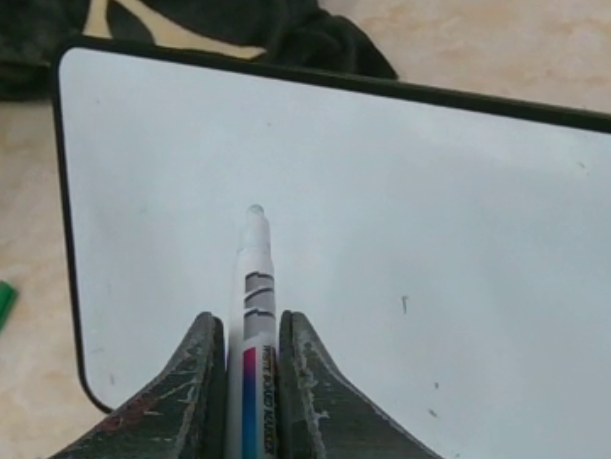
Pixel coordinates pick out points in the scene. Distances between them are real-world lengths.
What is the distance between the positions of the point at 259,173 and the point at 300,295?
2.19 inches

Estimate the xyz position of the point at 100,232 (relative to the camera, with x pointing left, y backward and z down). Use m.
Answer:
(0.104, -0.367, 0.002)

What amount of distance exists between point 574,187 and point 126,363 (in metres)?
0.25

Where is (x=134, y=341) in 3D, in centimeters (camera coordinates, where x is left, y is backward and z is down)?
(9.0, -38.2, 5.9)

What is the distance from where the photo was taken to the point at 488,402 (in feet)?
0.93

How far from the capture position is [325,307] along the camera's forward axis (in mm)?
311

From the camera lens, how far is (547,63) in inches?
20.51

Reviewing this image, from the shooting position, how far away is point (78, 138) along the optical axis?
13.80 inches

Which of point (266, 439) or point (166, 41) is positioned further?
point (166, 41)

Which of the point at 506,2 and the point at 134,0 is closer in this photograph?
the point at 134,0

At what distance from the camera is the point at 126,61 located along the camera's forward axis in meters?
0.32

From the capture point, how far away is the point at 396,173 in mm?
272

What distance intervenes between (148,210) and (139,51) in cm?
7.6

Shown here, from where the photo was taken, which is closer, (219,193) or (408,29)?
(219,193)

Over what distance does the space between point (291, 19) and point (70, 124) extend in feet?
0.85

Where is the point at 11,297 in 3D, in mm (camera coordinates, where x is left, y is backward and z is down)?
(205, -500, 47)

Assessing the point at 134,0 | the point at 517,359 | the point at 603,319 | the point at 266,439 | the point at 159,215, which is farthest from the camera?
the point at 134,0

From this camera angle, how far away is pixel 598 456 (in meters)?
0.27

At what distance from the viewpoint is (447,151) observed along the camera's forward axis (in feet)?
0.84

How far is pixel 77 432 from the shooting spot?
1.418 feet

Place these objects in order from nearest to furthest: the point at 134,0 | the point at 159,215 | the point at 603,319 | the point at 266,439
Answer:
the point at 266,439
the point at 603,319
the point at 159,215
the point at 134,0

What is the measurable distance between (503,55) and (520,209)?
1.032 feet
